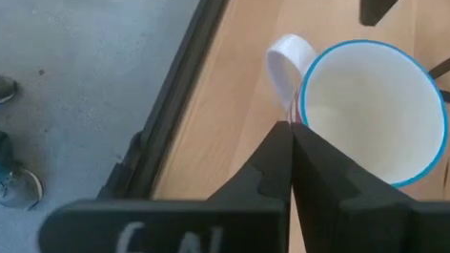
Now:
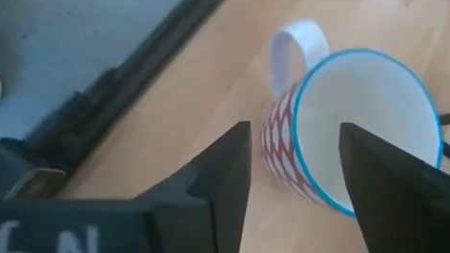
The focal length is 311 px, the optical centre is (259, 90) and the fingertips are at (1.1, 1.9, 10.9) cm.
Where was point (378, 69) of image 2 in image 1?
[364, 55]
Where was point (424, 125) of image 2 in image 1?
[420, 91]
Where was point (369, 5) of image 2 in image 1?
out of view
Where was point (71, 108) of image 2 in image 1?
[117, 178]
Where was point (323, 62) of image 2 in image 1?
[313, 65]
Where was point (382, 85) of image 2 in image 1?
[371, 69]
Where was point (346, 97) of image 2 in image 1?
[343, 91]
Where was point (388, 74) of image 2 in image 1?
[372, 58]
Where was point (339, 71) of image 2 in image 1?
[330, 68]
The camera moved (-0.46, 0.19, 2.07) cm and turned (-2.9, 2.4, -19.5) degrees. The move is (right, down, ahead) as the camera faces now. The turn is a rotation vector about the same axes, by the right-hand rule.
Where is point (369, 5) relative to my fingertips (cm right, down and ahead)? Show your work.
Match in image 1: out of view, so can't triangulate
Depth by eye ≈ 31.1 cm
Right of the camera = (x − centre x) × depth / focal length = (369 − 259) × 31.1 / 311 = 11.0 cm
Down from the camera = (y − centre y) × depth / focal length = (5 − 90) × 31.1 / 311 = -8.5 cm
Offset = (right, down, depth) − fingertips = (11.0, -8.5, 31.1) − (1.1, 1.9, 10.9) = (9.9, -10.4, 20.2) cm
Between the fingers? no
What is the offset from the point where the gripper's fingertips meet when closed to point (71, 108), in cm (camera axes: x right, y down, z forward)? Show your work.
Match in image 1: (117, 178)
Lens distortion: small
With the camera's turn undone = (117, 178) rotated by (2.9, -2.4, 19.5) degrees = (83, 108)
Parallax in x = 83 − 71 = 12 px
Pixels from centre = 83 − 259 = -176 px
Depth = (focal length × move right − pixels from centre × move ahead) / parallax = (311 × (-0.46) − (-176) × 2.07) / 12 = (-143.06 − (-364.32)) / 12 = 221.26 / 12 = 18.4 cm
Right of the camera = (x − centre x) × depth / focal length = (71 − 259) × 18.4 / 311 = -11.1 cm
Down from the camera = (y − centre y) × depth / focal length = (108 − 90) × 18.4 / 311 = 1.1 cm
Offset = (right, down, depth) − fingertips = (-11.1, 1.1, 18.4) − (1.1, 1.9, 10.9) = (-12.2, -0.8, 7.5) cm
Between the fingers? no
